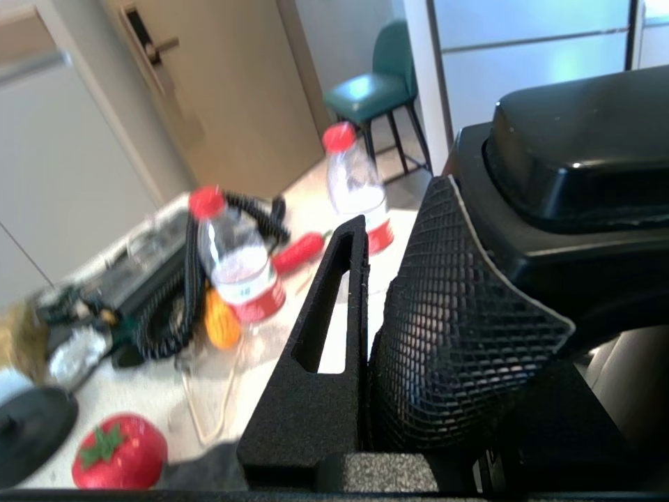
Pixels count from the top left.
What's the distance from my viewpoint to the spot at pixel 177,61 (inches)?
83 in
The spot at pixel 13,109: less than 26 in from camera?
no
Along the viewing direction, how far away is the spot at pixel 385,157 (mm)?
2610 mm
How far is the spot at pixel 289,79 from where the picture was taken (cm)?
269 cm
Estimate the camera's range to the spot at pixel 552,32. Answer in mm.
1493 mm
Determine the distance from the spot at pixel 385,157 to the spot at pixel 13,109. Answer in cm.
171 cm
